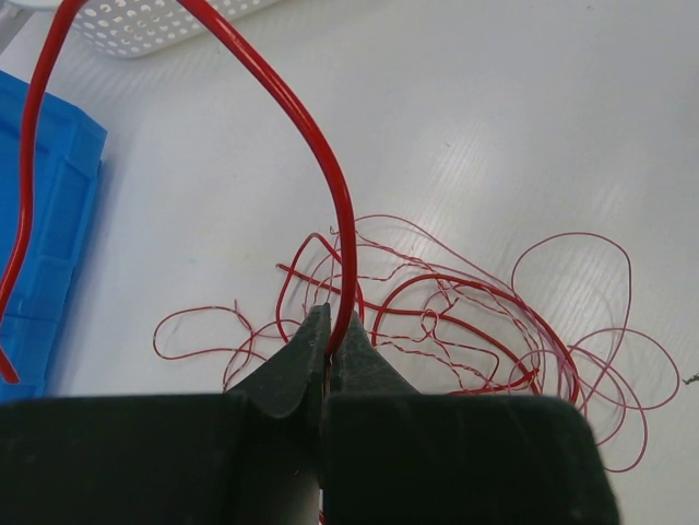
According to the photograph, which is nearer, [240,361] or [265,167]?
[240,361]

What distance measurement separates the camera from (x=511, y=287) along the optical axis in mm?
296

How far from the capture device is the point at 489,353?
0.287 m

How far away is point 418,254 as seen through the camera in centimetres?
30.9

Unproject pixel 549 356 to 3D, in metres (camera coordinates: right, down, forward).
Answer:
(0.132, 0.058, 0.283)

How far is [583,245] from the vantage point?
0.299 m

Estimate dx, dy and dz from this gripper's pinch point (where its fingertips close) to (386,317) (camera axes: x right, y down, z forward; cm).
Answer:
(2.9, 1.8, 15.1)

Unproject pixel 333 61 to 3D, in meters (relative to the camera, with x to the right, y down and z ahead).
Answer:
(-0.016, -0.173, 0.356)

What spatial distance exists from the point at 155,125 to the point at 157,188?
0.059 m

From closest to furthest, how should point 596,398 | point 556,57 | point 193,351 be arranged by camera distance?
point 596,398 → point 193,351 → point 556,57

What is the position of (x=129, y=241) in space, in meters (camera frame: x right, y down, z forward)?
(-0.177, -0.022, 0.337)

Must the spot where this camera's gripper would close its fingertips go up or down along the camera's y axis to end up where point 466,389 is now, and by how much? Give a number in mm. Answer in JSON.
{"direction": "down", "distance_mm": 64}

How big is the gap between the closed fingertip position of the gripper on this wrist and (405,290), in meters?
0.160

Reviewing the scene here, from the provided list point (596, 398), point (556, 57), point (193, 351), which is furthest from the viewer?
point (556, 57)

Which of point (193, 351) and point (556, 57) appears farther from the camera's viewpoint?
point (556, 57)

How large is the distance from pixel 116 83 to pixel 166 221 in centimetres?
14.5

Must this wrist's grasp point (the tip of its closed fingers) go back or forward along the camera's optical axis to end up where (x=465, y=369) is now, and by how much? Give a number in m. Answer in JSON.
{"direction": "forward", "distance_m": 0.138}

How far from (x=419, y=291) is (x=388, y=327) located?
34 mm

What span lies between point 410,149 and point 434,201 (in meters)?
0.047

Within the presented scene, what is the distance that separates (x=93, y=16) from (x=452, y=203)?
0.983ft

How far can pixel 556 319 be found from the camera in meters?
0.289

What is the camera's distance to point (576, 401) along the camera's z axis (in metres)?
0.276

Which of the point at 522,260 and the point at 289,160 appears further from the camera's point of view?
the point at 289,160

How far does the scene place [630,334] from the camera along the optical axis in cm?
28.2

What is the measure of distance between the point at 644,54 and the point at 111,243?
0.443 meters

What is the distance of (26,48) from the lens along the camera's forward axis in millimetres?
396

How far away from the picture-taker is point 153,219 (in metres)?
0.339
